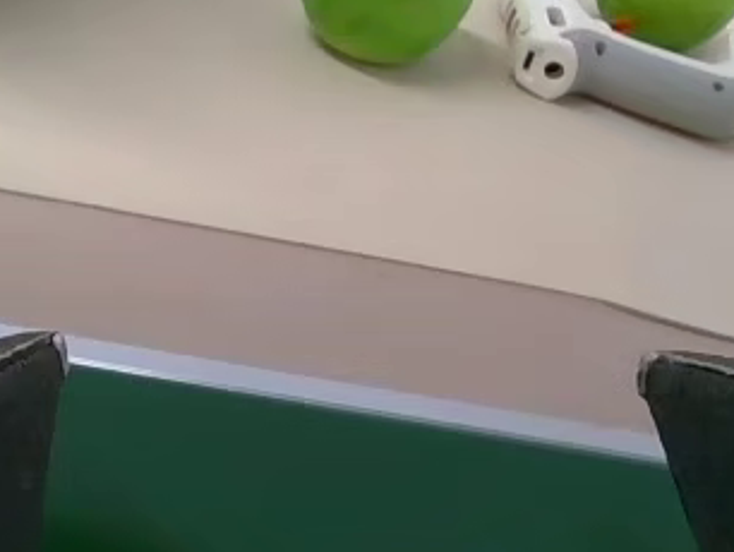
estimated depth of the spot at pixel (521, 294) - 282 mm
nearest pick (the spot at pixel (512, 3), the spot at pixel (341, 402)) - The spot at pixel (341, 402)
the spot at pixel (53, 171) to the spot at pixel (512, 3) dist - 231 mm
measured depth of the spot at pixel (183, 229) - 266 mm
farther one between the spot at pixel (516, 61) and the spot at pixel (53, 171) - The spot at pixel (516, 61)
depth at the spot at pixel (305, 63) - 365 mm
